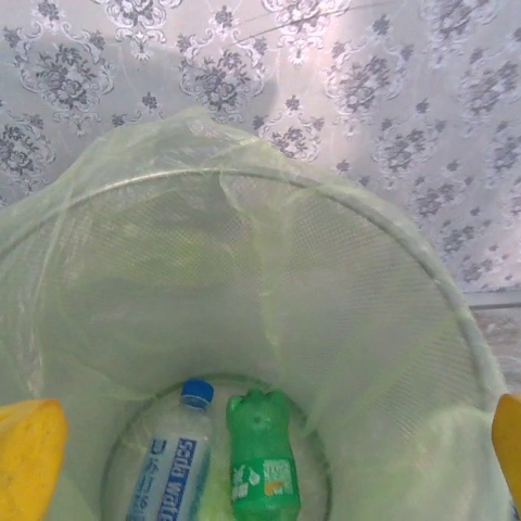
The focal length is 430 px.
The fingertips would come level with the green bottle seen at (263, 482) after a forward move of 17cm.
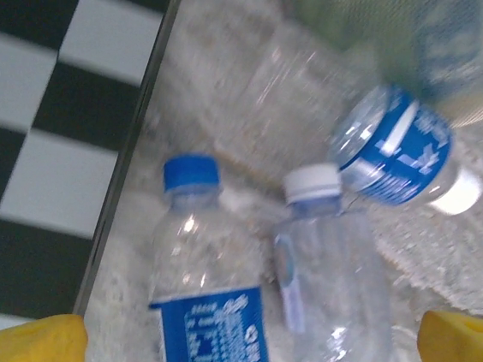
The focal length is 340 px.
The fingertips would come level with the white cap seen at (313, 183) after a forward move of 10cm.
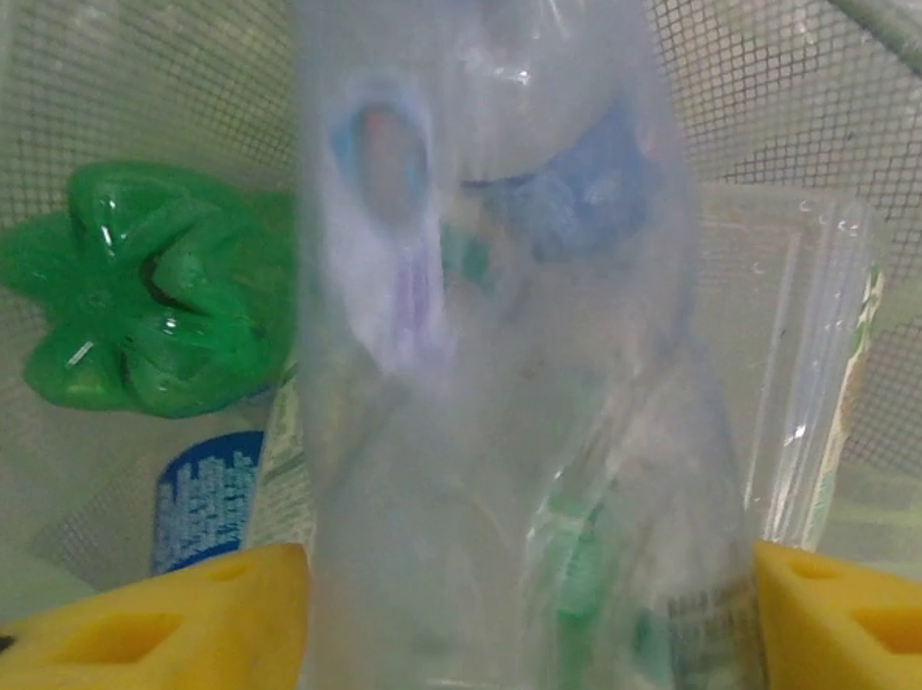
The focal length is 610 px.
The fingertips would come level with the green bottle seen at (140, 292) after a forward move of 5cm.
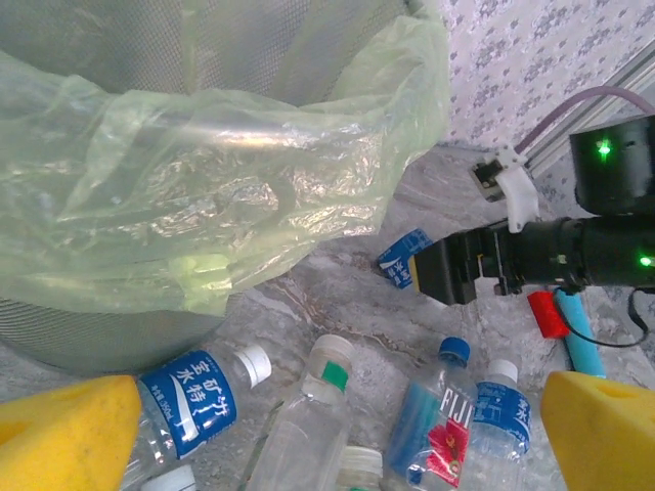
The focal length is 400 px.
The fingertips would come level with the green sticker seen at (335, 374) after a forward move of 19cm.
